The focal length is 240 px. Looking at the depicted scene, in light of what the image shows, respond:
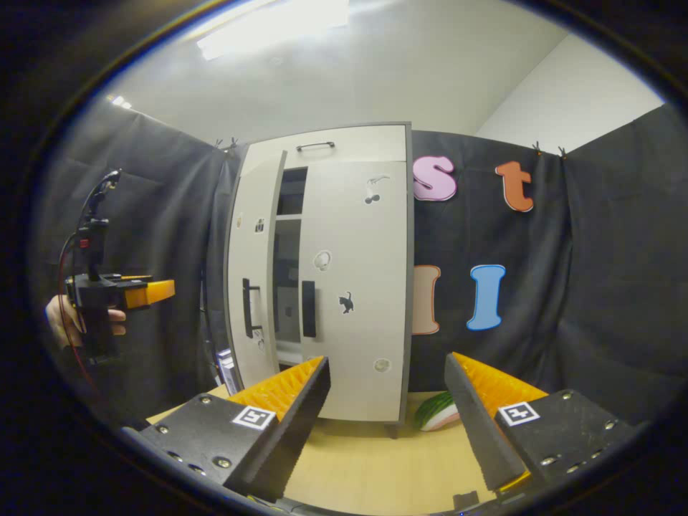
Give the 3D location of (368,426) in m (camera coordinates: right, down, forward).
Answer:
(0.050, 0.685, 0.615)

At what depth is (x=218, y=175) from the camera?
1066mm

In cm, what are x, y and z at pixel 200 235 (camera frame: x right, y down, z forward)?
(-74.8, -13.2, 101.6)

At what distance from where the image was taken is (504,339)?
0.778m

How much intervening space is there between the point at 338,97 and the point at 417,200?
1856 millimetres

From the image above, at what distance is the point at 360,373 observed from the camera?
0.514 metres

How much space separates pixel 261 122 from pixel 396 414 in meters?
2.995

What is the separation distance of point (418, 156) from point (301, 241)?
677 mm

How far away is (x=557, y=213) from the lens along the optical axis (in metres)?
0.716

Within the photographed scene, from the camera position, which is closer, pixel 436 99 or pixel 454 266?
pixel 454 266

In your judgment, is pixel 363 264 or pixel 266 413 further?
pixel 363 264

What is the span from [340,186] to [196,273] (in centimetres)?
91.2

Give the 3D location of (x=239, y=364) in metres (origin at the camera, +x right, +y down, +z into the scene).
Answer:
(-0.344, 0.367, 0.601)

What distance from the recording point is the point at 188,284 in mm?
956

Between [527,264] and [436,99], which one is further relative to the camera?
[436,99]

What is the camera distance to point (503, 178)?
783 millimetres

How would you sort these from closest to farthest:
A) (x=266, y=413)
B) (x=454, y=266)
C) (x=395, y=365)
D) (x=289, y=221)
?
1. (x=266, y=413)
2. (x=395, y=365)
3. (x=289, y=221)
4. (x=454, y=266)

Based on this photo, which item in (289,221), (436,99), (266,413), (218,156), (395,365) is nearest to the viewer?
(266,413)

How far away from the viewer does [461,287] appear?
824mm

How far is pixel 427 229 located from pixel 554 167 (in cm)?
86.0

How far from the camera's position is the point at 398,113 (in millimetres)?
1907

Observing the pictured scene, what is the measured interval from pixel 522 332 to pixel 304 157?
3.835 ft

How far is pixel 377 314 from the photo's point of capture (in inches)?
20.24
